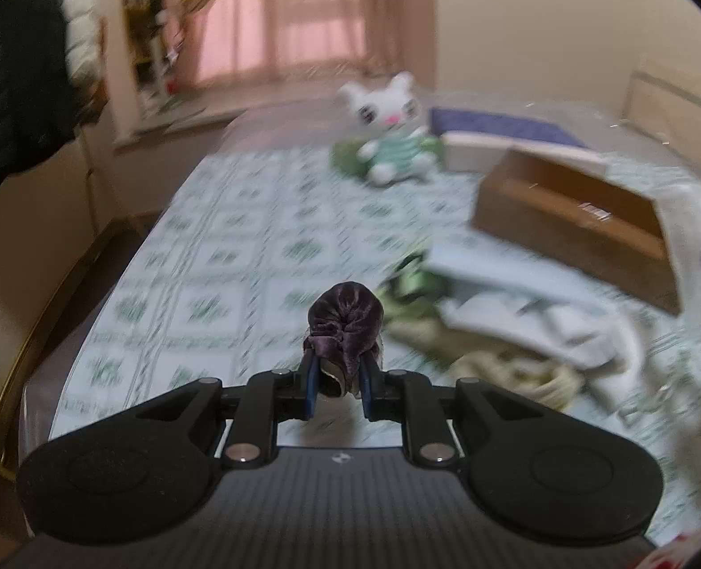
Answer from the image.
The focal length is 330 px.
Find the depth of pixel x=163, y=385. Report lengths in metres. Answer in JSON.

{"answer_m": 0.255}

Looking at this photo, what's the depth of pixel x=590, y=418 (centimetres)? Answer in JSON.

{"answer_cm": 21.5}

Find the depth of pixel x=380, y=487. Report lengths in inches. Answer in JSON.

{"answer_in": 2.1}

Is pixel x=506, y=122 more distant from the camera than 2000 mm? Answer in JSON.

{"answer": false}

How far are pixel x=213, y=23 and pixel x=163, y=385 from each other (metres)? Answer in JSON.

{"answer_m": 2.144}

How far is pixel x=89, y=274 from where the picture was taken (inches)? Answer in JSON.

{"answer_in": 46.3}

